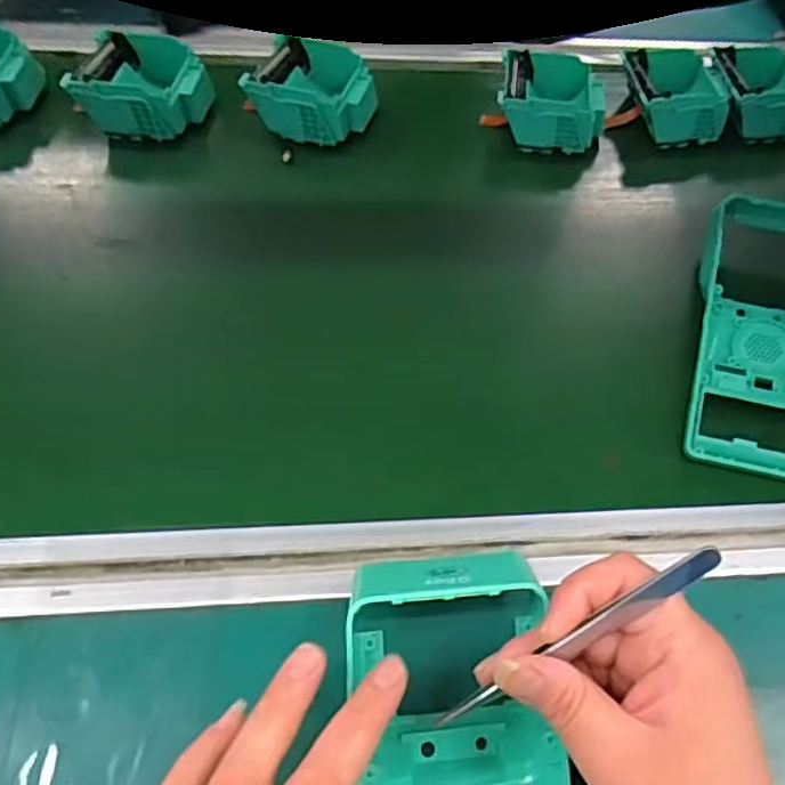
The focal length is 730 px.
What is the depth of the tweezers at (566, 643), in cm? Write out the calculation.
Edges: (439, 725), (720, 551)
Real size across the view: about 11.8 cm
Size in pixels = sqrt((720 - 439)^2 + (725 - 551)^2) = 331 px
Distance from the camera = focal length * real size / size in pixels = 730 * 11.8 / 331 = 26.0 cm
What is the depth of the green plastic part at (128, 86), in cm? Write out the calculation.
Edges: (59, 83), (213, 84)
Real size across the view: about 11.2 cm
Size in pixels = sqrt((213 - 59)^2 + (84 - 83)^2) = 154 px
Distance from the camera = focal length * real size / size in pixels = 730 * 11.2 / 154 = 53.1 cm
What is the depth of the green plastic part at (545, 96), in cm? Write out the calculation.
Edges: (496, 101), (606, 101)
Real size across the view: about 8.3 cm
Size in pixels = 606 - 496 = 110 px
Distance from the camera = focal length * real size / size in pixels = 730 * 8.3 / 110 = 55.1 cm
